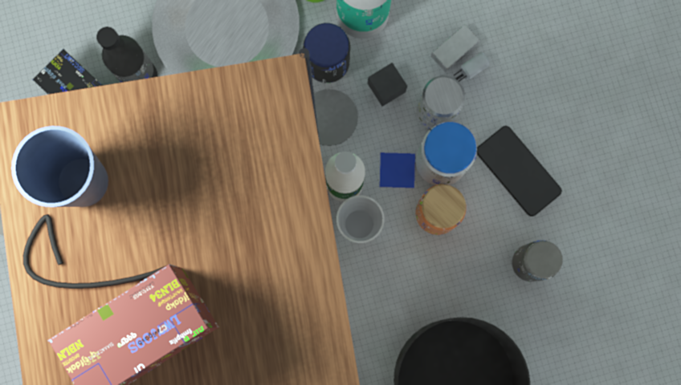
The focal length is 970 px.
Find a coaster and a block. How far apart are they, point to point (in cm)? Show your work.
Coaster: pixel (335, 116), depth ≈ 159.9 cm
Block: pixel (387, 84), depth ≈ 156.2 cm
Difference across the image ≈ 9.8 cm
Depth difference = 159.9 - 156.2 = 3.7 cm
Straight-line distance = √(difference across the image² + depth difference²) = √(9.8² + 3.7²) = 10.5 cm
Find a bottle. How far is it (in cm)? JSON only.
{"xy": [344, 176], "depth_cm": 139.3}
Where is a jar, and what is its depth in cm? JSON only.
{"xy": [328, 52], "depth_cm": 150.4}
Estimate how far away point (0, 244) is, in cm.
157.5
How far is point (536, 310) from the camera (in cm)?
156.3
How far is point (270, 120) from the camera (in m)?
0.95
